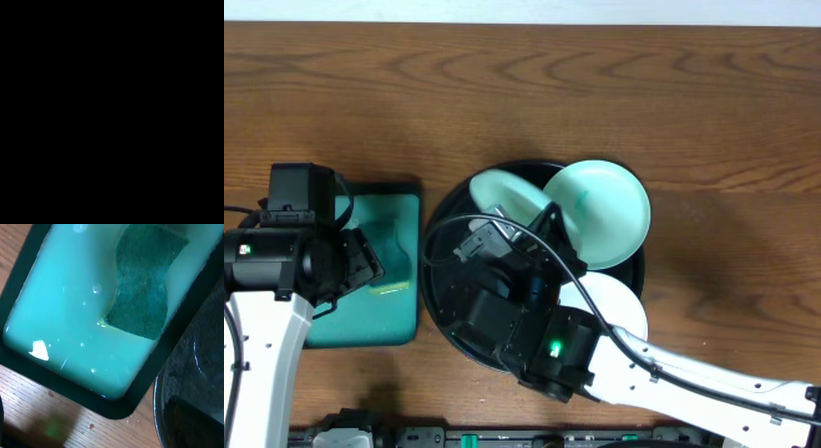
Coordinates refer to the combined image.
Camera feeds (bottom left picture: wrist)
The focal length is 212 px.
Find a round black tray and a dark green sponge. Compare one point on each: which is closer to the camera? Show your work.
Round black tray: pixel (200, 357), depth ≈ 25.6 cm
Dark green sponge: pixel (145, 278), depth ≈ 20.6 cm
Compare the depths: 20.6 < 25.6
Answer: dark green sponge
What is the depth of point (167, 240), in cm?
19.5
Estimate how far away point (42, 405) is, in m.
0.281
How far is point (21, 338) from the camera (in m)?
0.260
